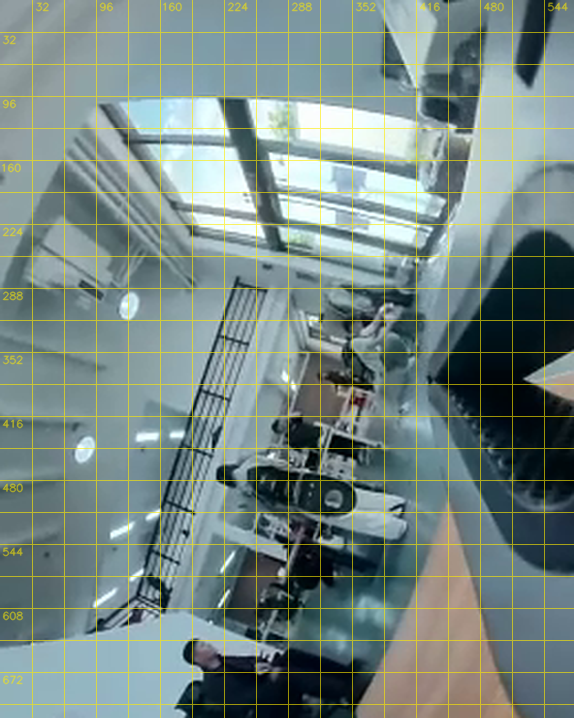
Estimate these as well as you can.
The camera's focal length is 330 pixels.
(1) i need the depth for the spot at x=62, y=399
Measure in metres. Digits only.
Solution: 6.01
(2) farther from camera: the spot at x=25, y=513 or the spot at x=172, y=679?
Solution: spot at x=25, y=513
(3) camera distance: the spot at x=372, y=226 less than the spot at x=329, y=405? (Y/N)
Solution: Y.
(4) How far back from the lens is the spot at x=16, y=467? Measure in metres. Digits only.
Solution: 5.15
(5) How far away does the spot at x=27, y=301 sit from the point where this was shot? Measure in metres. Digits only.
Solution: 4.75
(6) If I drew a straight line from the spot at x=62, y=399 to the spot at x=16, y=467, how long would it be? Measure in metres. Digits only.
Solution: 1.66
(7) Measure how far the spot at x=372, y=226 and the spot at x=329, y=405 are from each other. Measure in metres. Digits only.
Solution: 3.80
